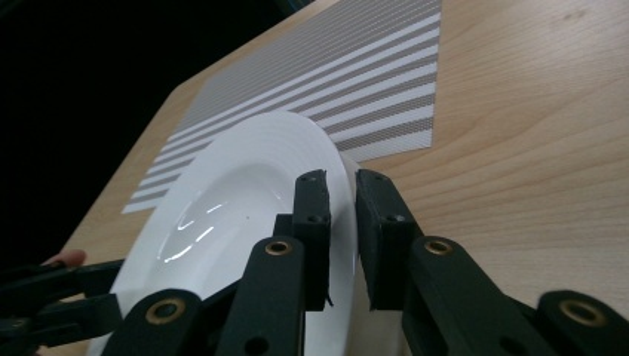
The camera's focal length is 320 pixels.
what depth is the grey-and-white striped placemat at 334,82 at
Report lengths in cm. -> 32 centimetres.
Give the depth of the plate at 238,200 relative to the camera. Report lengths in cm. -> 20 centimetres.
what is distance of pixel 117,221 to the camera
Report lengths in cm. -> 47 centimetres.
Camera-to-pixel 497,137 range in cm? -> 18 centimetres.
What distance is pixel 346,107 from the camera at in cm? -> 28 centimetres.
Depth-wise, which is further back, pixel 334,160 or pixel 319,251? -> Pixel 334,160.
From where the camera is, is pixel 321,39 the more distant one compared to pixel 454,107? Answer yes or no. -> Yes.
